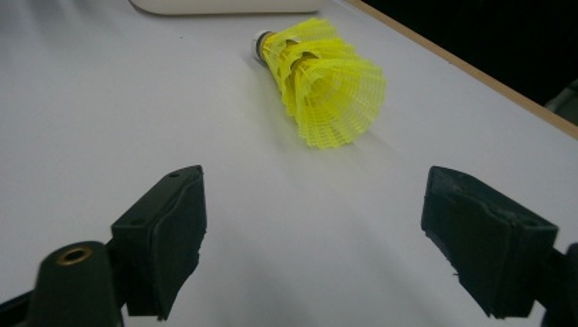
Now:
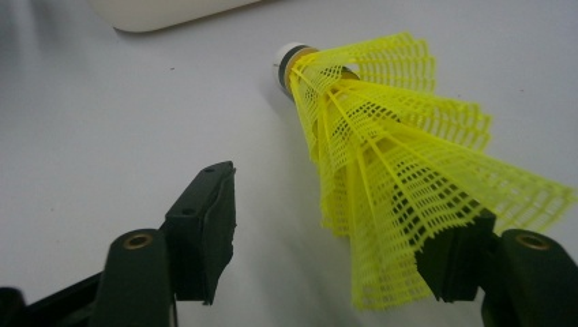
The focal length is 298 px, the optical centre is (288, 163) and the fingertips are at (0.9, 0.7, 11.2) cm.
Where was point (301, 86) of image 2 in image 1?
[270, 55]
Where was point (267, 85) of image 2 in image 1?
[248, 53]
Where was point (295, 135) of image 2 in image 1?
[266, 88]
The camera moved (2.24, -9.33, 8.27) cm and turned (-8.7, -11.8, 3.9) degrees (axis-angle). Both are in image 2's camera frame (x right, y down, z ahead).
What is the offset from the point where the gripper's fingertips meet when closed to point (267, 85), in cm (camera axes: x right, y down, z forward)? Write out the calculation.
Same point in image 1: (248, 53)
Lens distortion: small
Without the rotation = (248, 53) rotated by (8.7, 11.8, -3.9) degrees = (300, 0)
Shift in y = 0 - 85 = -85 px
Pixels from centre = 0 - 163 = -163 px
Depth = (focal length * move down - pixels from centre * move ahead) / shift = (298 * (-9.33) - (-163) * 8.27) / (-85) = (-2780.34 - (-1348.01)) / (-85) = -1432.33 / (-85) = 16.9 cm
Right of the camera = (x - centre x) * depth / focal length = (267 - 288) * 16.9 / 298 = -1.2 cm
Down from the camera = (y - centre y) * depth / focal length = (85 - 163) * 16.9 / 298 = -4.4 cm
Offset = (right, down, depth) - fingertips = (-1.2, -4.4, 16.9) - (0.9, 0.7, 11.2) = (-2.1, -5.1, 5.7) cm
Between the fingers? no
